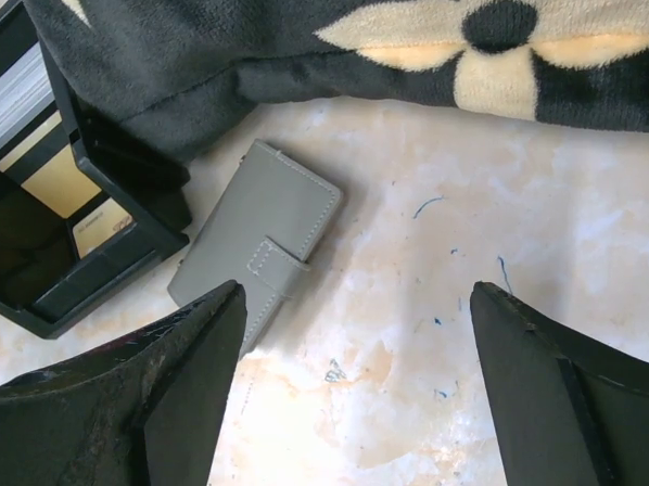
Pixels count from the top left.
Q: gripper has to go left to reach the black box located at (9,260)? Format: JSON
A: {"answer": true}
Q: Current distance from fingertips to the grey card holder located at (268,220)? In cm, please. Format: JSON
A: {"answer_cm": 11.5}
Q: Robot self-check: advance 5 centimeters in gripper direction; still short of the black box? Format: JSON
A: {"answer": true}
